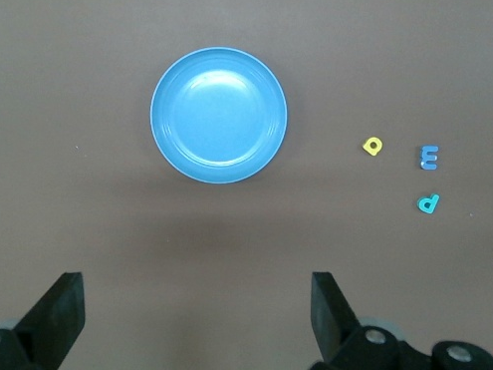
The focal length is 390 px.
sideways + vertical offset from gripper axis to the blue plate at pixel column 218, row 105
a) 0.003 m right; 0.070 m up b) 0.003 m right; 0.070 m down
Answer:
a)
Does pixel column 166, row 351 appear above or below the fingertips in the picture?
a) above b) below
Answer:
b)
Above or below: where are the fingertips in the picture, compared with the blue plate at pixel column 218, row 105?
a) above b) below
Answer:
b)
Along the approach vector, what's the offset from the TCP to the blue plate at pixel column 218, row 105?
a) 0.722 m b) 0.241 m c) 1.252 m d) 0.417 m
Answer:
d)
